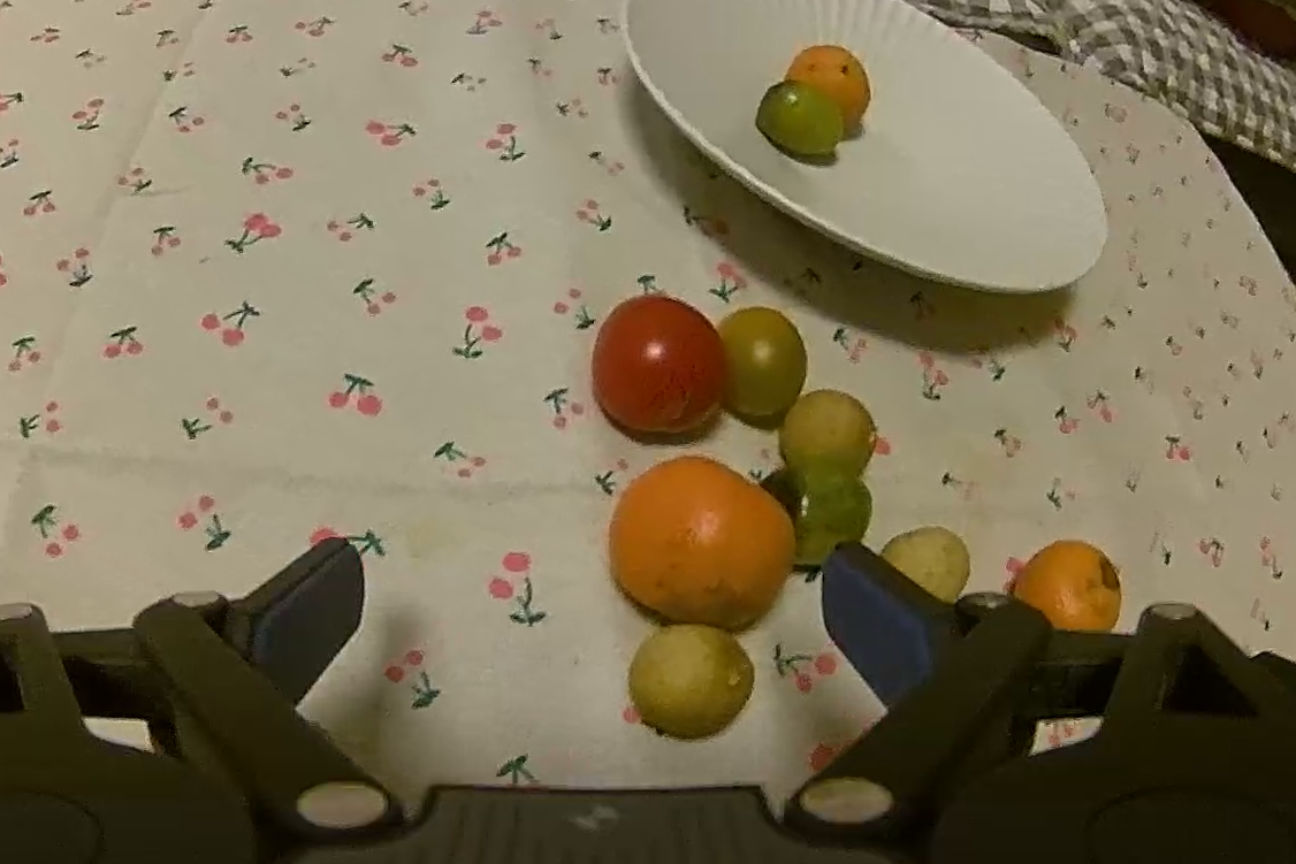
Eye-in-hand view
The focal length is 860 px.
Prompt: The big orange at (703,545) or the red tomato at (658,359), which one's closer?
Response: The big orange.

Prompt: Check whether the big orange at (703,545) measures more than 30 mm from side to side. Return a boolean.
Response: True

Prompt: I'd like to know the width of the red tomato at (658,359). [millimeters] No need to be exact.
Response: 35 mm.

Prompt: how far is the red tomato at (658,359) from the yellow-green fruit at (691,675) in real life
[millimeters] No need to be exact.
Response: 81 mm.

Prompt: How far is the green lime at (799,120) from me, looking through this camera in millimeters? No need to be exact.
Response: 314 mm.

